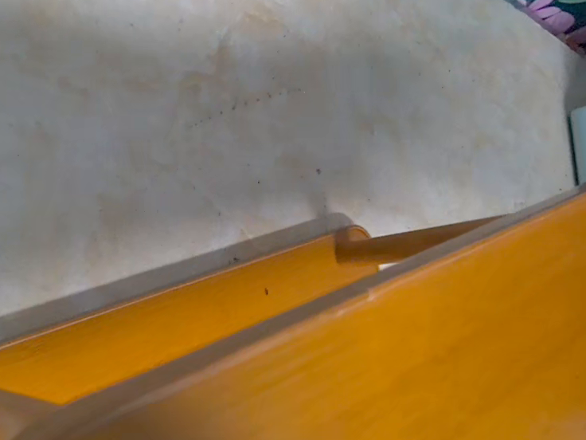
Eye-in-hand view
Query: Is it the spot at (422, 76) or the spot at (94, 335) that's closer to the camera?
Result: The spot at (94, 335)
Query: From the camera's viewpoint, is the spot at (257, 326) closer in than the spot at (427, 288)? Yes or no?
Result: Yes
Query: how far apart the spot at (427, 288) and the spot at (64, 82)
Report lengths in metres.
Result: 0.18 m
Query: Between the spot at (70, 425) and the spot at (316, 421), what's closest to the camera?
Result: The spot at (70, 425)
